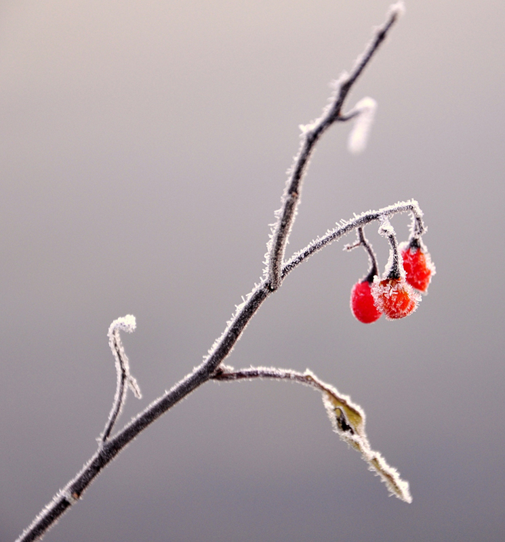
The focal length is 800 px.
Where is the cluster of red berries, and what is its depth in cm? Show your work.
Pixel: (394, 288)
Edge pixels: (356, 318), (430, 259)
Size in pixels = sqrt((430 - 356)**2 + (318 - 259)**2) = 95 px
Real size ~ 2.0 cm
Depth = focal length * real size / size in pixels = 800 * 2.0 / 95 = 16.8 cm
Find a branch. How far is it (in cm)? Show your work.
Pixel: (338, 419)
Edge pixels: (224, 367), (411, 497)
Size in pixels = sqrt((411 - 224)**2 + (497 - 367)**2) = 228 px
Real size ~ 4.4 cm
Depth = focal length * real size / size in pixels = 800 * 4.4 / 228 = 15.4 cm
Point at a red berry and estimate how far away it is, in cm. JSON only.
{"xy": [394, 297], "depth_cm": 15.5}
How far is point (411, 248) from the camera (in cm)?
16.7
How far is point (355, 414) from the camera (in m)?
0.16
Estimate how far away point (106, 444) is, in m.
0.15
